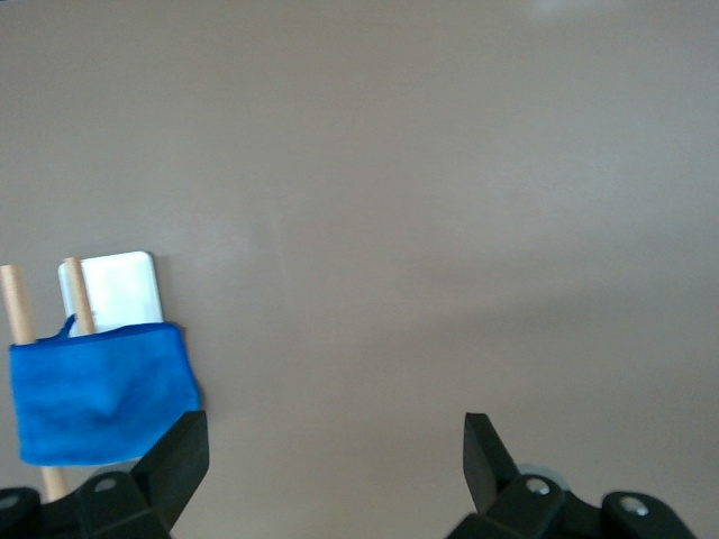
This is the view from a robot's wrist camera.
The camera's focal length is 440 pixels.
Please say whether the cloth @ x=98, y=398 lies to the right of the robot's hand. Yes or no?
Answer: no
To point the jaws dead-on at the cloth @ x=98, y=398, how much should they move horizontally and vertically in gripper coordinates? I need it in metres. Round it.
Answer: left: 0.25 m, down: 0.08 m
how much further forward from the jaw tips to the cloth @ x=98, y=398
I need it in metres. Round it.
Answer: 0.25 m
